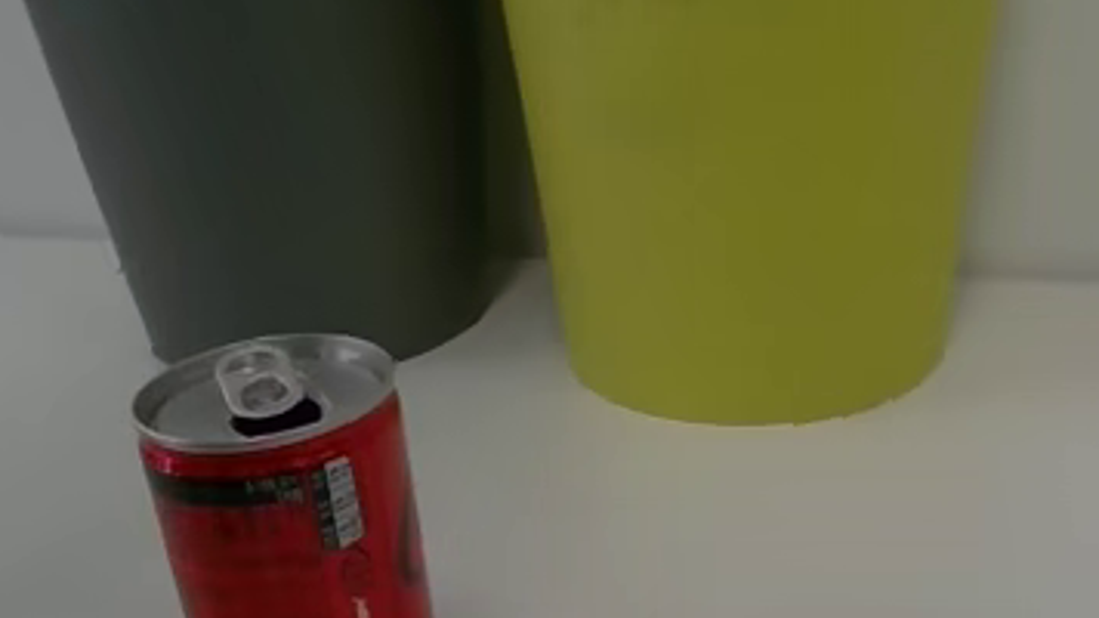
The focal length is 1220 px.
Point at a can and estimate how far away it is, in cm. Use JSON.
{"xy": [294, 585], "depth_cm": 23.7}
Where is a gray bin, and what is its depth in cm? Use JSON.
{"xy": [248, 47], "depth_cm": 43.6}
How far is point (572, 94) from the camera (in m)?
0.408
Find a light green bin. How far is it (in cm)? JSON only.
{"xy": [754, 47], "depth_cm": 37.6}
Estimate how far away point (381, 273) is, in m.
0.500
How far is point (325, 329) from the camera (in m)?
0.500
